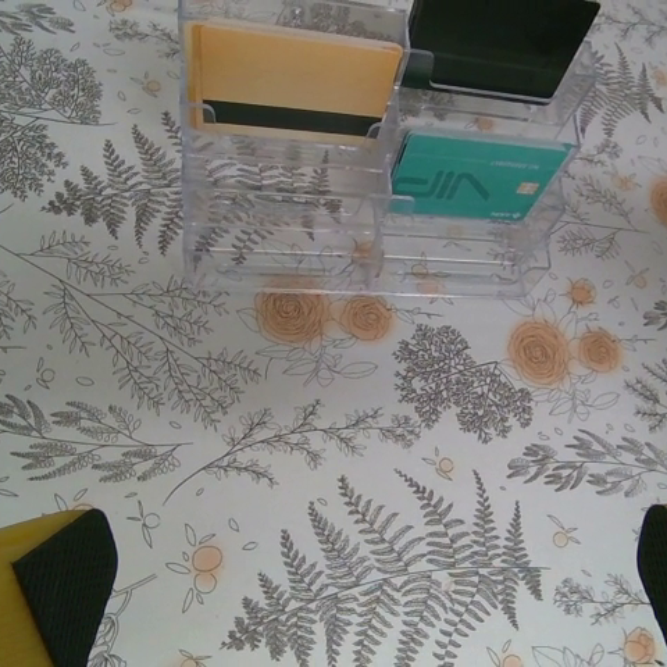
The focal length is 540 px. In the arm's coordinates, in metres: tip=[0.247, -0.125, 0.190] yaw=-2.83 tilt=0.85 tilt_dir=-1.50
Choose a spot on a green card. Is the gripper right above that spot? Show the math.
Green card: at (477, 181)
Spot straight below the gripper: (273, 539)
Error right in the picture: about 0.091 m
Error up in the picture: about 0.176 m
Picture right, in the arm's axes = (cos(yaw), sin(yaw)) = (cos(-2.83), sin(-2.83)) = (-0.952, -0.307)
Picture up, in the arm's axes = (-sin(yaw), cos(yaw)) = (0.307, -0.952)
Move = error right * picture right + error up * picture up = 0.091 * (-0.952, -0.307) + 0.176 * (0.307, -0.952) = (-0.033, -0.195) m
Target = tip + move = (0.247, -0.125) + (-0.033, -0.195) = (0.214, -0.320) m
Distance to move = sqrt((-0.033)^2 + (-0.195)^2) = 0.198 m
Lined up (within 0.02 m)? 0.198 >= 0.02, so no
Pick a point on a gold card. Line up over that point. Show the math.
Gold card: at (292, 78)
Spot straight below the gripper: (273, 539)
Error right in the picture: about -0.010 m, ignoring height (the point only appears right of the landing spot because of the viewpoint)
Error up in the picture: about 0.193 m
Picture right, in the arm's axes = (cos(yaw), sin(yaw)) = (cos(-2.83), sin(-2.83)) = (-0.952, -0.307)
Picture up, in the arm's axes = (-sin(yaw), cos(yaw)) = (0.307, -0.952)
Move = error right * picture right + error up * picture up = -0.010 * (-0.952, -0.307) + 0.193 * (0.307, -0.952) = (0.069, -0.181) m
Target = tip + move = (0.247, -0.125) + (0.069, -0.181) = (0.316, -0.306) m
Distance to move = sqrt(0.069^2 + (-0.181)^2) = 0.194 m
Already lined up (within 0.02 m)? 0.194 >= 0.02, so no
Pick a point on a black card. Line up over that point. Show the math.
Black card: at (499, 43)
Spot straight below the gripper: (273, 539)
Error right in the picture: about 0.088 m
Error up in the picture: about 0.225 m
Picture right, in the arm's axes = (cos(yaw), sin(yaw)) = (cos(-2.83), sin(-2.83)) = (-0.952, -0.307)
Picture up, in the arm's axes = (-sin(yaw), cos(yaw)) = (0.307, -0.952)
Move = error right * picture right + error up * picture up = 0.088 * (-0.952, -0.307) + 0.225 * (0.307, -0.952) = (-0.015, -0.241) m
Target = tip + move = (0.247, -0.125) + (-0.015, -0.241) = (0.232, -0.366) m
Distance to move = sqrt((-0.015)^2 + (-0.241)^2) = 0.241 m
Already lined up (within 0.02 m)? 0.241 >= 0.02, so no
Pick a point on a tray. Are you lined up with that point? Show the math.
Tray: at (292, 223)
Spot straight below the gripper: (273, 539)
Error right in the picture: about 0.002 m
Error up in the picture: about 0.170 m
Picture right, in the arm's axes = (cos(yaw), sin(yaw)) = (cos(-2.83), sin(-2.83)) = (-0.952, -0.307)
Picture up, in the arm's axes = (-sin(yaw), cos(yaw)) = (0.307, -0.952)
Move = error right * picture right + error up * picture up = 0.002 * (-0.952, -0.307) + 0.170 * (0.307, -0.952) = (0.050, -0.162) m
Target = tip + move = (0.247, -0.125) + (0.050, -0.162) = (0.297, -0.287) m
Distance to move = sqrt(0.050^2 + (-0.162)^2) = 0.170 m
Lined up (within 0.02 m)? 0.170 >= 0.02, so no
